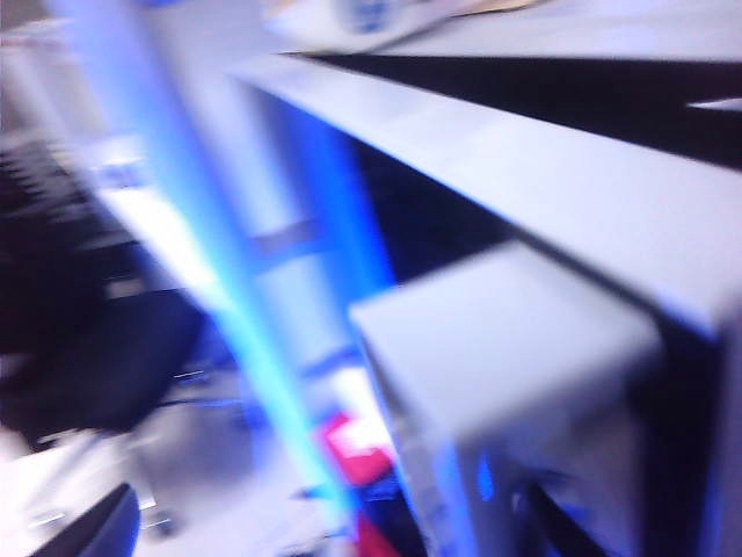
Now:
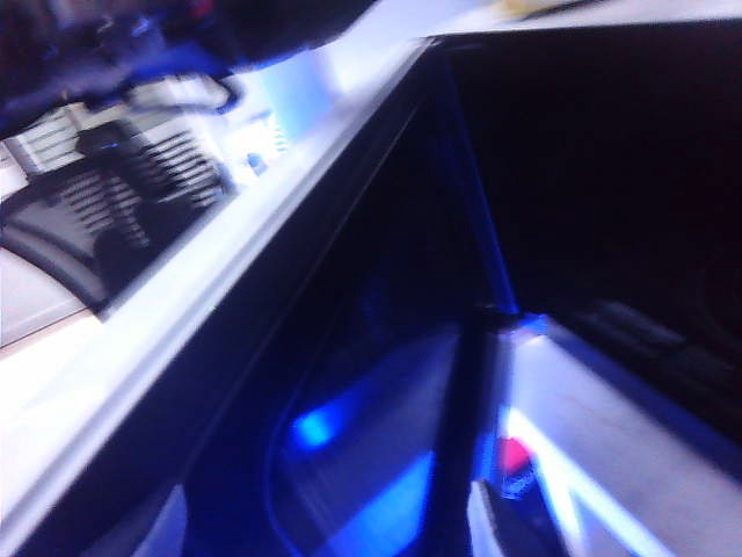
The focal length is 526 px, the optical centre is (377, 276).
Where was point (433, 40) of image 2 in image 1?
[270, 62]
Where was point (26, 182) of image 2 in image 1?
out of view
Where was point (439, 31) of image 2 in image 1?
[277, 55]
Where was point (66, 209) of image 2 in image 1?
out of view
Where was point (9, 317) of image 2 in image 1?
out of view
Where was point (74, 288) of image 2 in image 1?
out of view
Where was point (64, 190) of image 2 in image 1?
out of view
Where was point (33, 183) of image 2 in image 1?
out of view
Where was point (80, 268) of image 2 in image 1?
out of view
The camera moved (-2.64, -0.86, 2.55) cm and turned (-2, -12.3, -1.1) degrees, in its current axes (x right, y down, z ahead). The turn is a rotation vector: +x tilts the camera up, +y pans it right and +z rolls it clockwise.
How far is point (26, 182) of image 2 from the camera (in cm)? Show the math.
Same point in image 1: out of view, so can't triangulate
Depth ~ 127.7 cm
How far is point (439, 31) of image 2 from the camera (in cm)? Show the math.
Same point in image 1: (277, 55)
Lens distortion: small
Corrected for the turn = (277, 55) rotated by (2, 12.3, 1.1) degrees = (395, 36)
Disparity in x = 395 - 439 = -44 px
Pixels from centre = 395 - 377 = 18 px
Depth = (focal length * move right - pixels from centre * move ahead) / disparity = (526 * (-2.64) - 18 * 2.55) / (-44) = (-1388.64 - 45.9) / (-44) = -1434.54 / (-44) = 32.6 cm
